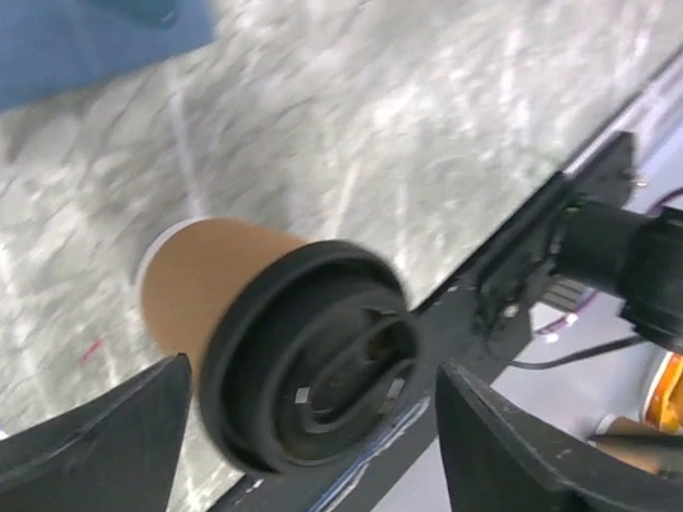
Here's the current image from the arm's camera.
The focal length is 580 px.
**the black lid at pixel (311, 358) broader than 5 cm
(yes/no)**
Yes.

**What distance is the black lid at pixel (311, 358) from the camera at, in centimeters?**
17.9

